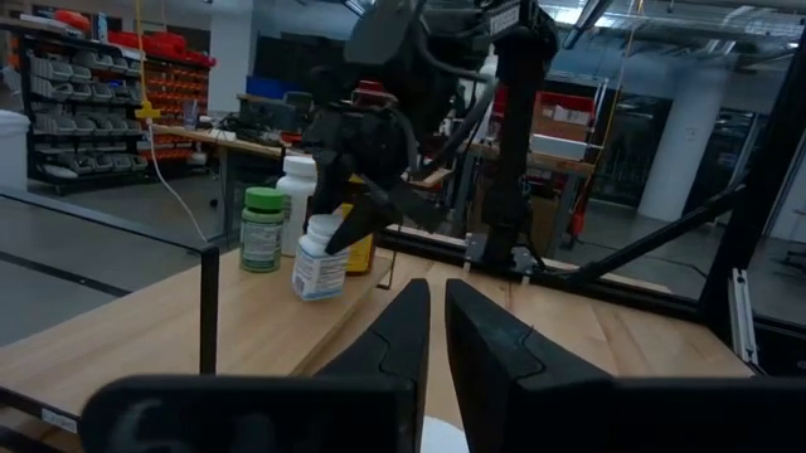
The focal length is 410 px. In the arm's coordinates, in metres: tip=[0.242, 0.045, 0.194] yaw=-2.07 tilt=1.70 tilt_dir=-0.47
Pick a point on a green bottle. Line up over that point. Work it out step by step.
Green bottle: at (262, 229)
Spot straight below the gripper: below the picture
Gap right in the picture: about -0.165 m
Gap up in the picture: about 0.357 m
Picture right, in the arm's axes = (cos(yaw), sin(yaw)) = (cos(-2.07), sin(-2.07)) = (-0.479, -0.878)
Picture up, in the arm's axes = (-sin(yaw), cos(yaw)) = (0.878, -0.479)
Move = gap right * picture right + gap up * picture up = -0.165 * (-0.479, -0.878) + 0.357 * (0.878, -0.479) = (0.392, -0.026) m
New position = tip + move = (0.242, 0.045) + (0.392, -0.026) = (0.634, 0.019) m
Length of the move = sqrt(0.392^2 + (-0.026)^2) = 0.393 m
Lined up already (within 0.02 m)? 0.393 >= 0.02, so no
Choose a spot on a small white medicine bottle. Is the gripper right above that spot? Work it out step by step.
Small white medicine bottle: at (319, 263)
Spot straight below the gripper: below the picture
Gap right in the picture: about -0.086 m
Gap up in the picture: about 0.308 m
Picture right, in the arm's axes = (cos(yaw), sin(yaw)) = (cos(-2.07), sin(-2.07)) = (-0.479, -0.878)
Picture up, in the arm's axes = (-sin(yaw), cos(yaw)) = (0.878, -0.479)
Move = gap right * picture right + gap up * picture up = -0.086 * (-0.479, -0.878) + 0.308 * (0.878, -0.479) = (0.312, -0.072) m
New position = tip + move = (0.242, 0.045) + (0.312, -0.072) = (0.554, -0.027) m
Length of the move = sqrt(0.312^2 + (-0.072)^2) = 0.320 m
Lined up (within 0.02 m)? 0.320 >= 0.02, so no
